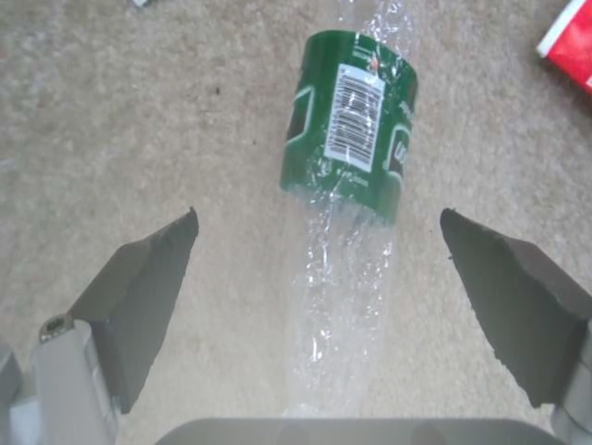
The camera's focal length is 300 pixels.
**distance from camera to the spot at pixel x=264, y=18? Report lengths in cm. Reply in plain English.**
Close to 19.0 cm.

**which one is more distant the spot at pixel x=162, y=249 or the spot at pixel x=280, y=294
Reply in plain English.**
The spot at pixel x=280, y=294 is deeper.

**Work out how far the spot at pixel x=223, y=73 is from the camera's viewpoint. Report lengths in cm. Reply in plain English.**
Its depth is about 18.3 cm.

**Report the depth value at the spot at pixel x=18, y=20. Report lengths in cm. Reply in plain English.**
The spot at pixel x=18, y=20 sits about 17.9 cm away.

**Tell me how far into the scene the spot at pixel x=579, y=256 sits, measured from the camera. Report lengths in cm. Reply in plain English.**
18.0 cm.

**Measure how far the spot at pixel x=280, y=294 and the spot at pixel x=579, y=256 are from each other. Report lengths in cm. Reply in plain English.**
That's roughly 18.3 cm.

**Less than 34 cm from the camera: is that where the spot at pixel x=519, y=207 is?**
yep

